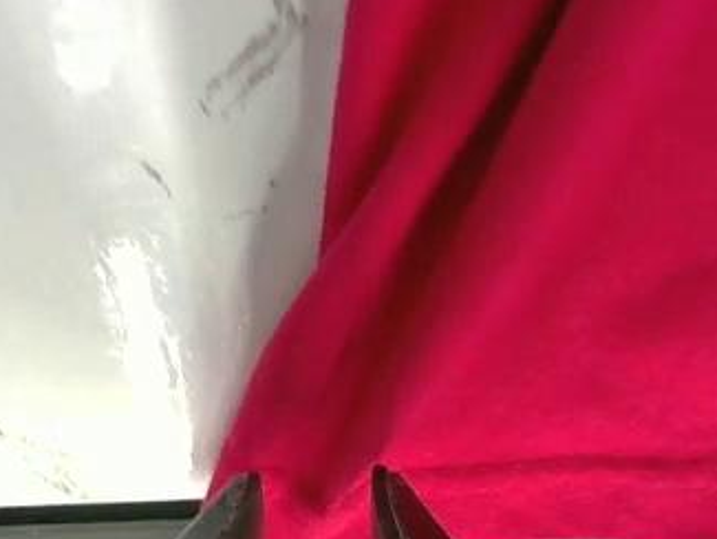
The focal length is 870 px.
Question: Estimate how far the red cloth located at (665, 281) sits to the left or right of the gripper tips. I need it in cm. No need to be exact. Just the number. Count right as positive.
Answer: 6

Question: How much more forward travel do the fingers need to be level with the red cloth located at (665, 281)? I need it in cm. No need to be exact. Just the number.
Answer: 2

